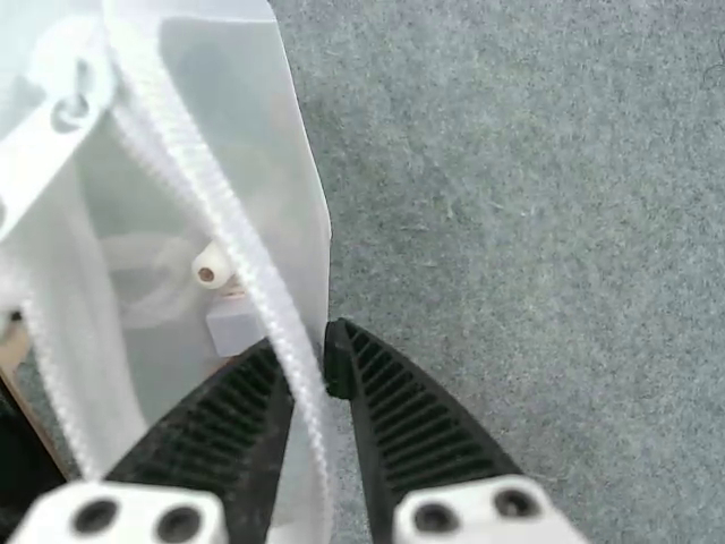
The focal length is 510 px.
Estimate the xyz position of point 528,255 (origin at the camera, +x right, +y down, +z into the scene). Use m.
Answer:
(0.108, -0.007, 0.321)

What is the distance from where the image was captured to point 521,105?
32.2 centimetres

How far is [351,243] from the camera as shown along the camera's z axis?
11.89 inches

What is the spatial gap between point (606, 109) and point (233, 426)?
1.069 ft

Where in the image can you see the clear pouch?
(215,171)

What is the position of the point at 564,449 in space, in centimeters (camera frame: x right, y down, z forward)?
(13.1, 11.4, 32.3)

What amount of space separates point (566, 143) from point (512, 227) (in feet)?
0.21

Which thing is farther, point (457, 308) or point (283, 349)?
point (457, 308)

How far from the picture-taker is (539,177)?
12.72 inches

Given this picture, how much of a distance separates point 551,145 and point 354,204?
0.13 meters

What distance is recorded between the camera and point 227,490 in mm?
82

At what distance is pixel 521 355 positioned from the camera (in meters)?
0.32

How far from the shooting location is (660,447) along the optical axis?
335 millimetres

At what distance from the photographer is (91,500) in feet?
0.25

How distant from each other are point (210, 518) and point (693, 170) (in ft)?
1.24

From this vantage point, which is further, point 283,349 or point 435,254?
point 435,254

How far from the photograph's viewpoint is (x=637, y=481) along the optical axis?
0.33 m

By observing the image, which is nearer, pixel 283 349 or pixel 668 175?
pixel 283 349
